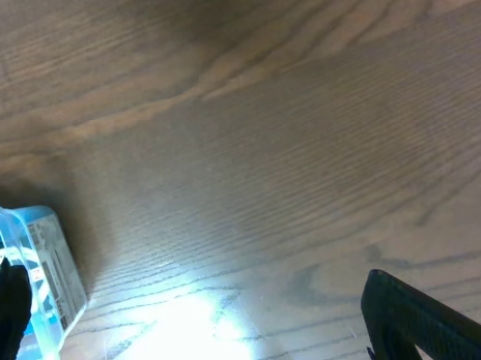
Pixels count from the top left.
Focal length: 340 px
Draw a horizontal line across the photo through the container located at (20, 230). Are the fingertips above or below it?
The fingertips appear below the container located at (20, 230) in the photo.
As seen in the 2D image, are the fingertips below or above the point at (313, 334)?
In the 2D image, the fingertips are above the point at (313, 334).
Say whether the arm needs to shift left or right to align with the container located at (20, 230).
Should be left.
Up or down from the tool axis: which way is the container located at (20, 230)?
It's down.
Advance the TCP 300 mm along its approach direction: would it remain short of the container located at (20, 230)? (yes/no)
no
